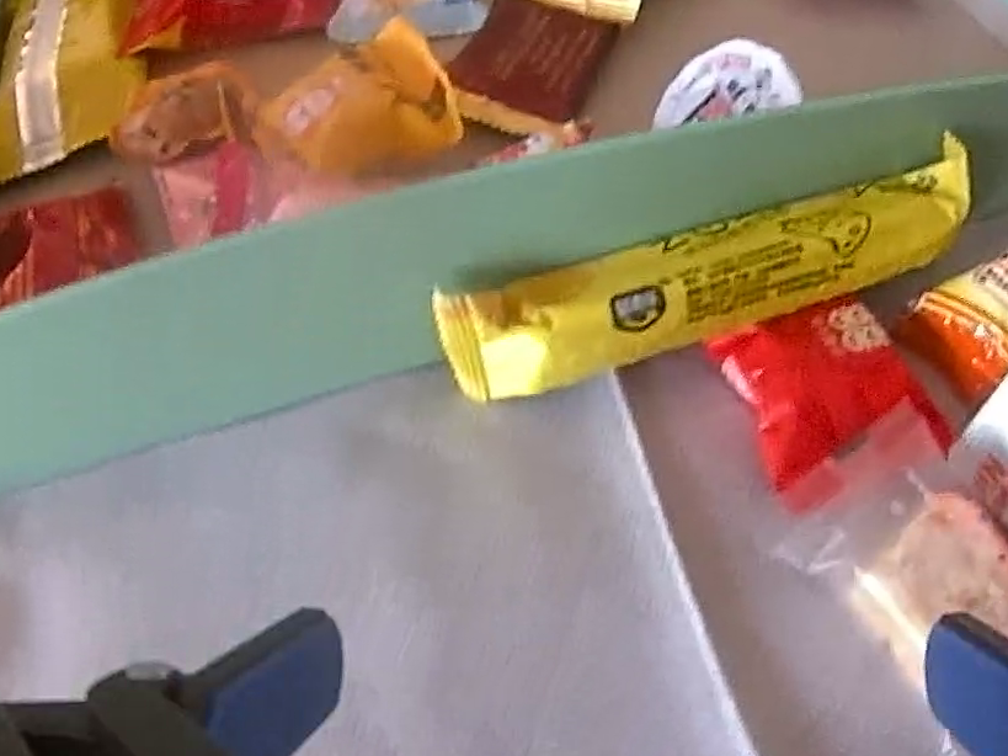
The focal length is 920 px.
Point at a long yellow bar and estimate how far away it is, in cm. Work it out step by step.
Location: (704, 278)
Edges: (697, 227), (729, 331)
Size in the image = √((729 − 697)² + (331 − 227)²) = 109 px
Real size ≈ 2.5 cm
Depth = focal length × real size ÷ size in the image = 920 × 2.5 ÷ 109 = 21.1 cm
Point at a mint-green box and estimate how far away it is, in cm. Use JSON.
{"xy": [153, 358], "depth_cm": 17.4}
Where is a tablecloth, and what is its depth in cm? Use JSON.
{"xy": [424, 617], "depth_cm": 18.4}
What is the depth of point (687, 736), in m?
0.17
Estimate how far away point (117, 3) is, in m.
0.27
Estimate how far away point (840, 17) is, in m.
0.32
